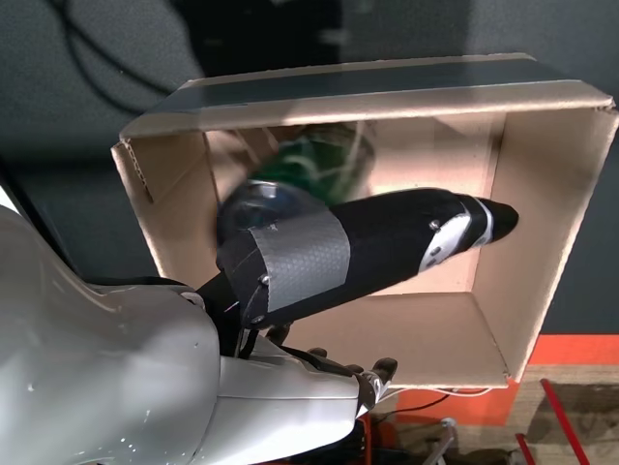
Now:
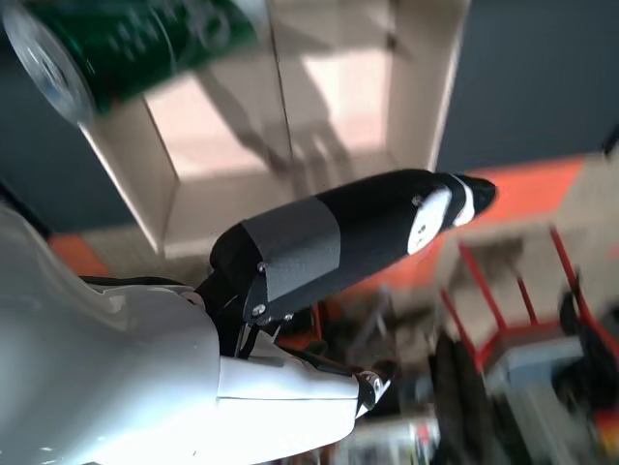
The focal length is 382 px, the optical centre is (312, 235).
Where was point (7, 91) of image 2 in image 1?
[103, 202]
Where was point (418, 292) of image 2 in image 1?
[489, 435]
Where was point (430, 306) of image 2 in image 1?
[505, 457]
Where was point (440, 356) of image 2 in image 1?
out of view
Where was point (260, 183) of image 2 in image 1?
[327, 315]
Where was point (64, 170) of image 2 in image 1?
[135, 275]
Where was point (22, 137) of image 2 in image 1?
[106, 242]
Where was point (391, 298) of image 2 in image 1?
[456, 437]
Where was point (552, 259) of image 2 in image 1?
out of view
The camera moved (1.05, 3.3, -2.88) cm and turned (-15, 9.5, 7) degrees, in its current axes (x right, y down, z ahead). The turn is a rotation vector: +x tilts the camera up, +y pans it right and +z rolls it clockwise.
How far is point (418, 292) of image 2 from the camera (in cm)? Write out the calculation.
Same point in image 1: (489, 435)
Lens distortion: small
Without the rotation = (489, 435) rotated by (15, -9.5, -7) degrees = (420, 297)
Parallax in y = 297 - 292 = 5 px, too small to triangulate
Estimated depth: about 204.9 cm
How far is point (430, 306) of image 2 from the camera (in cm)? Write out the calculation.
Same point in image 1: (505, 457)
Lens distortion: small
Without the rotation = (505, 457) rotated by (15, -9.5, -7) degrees = (433, 312)
Parallax in y = 312 - 306 = 6 px, too small to triangulate
Estimated depth: about 220.5 cm
